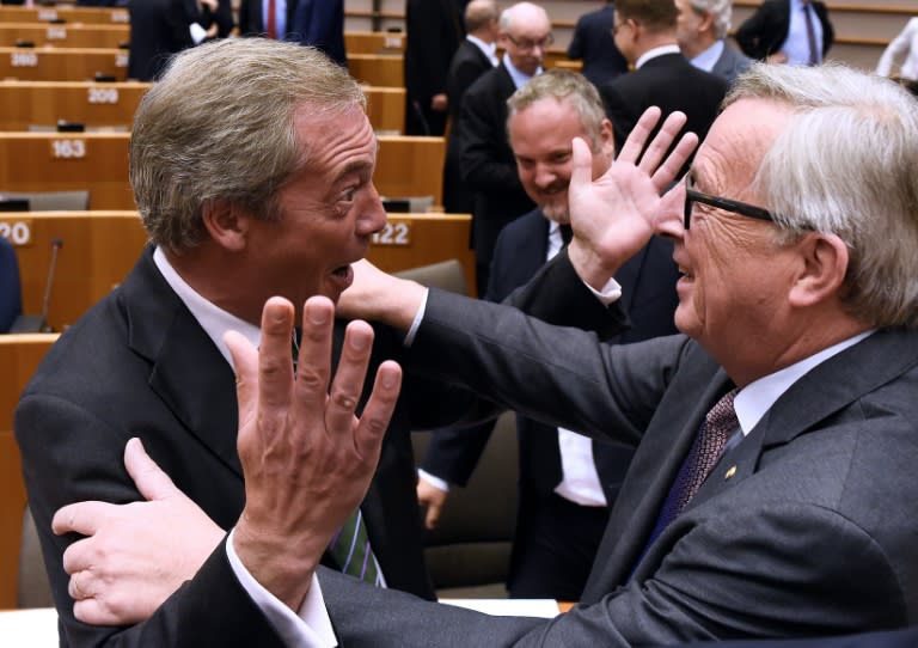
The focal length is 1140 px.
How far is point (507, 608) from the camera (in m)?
1.70
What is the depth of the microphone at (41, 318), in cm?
397.5
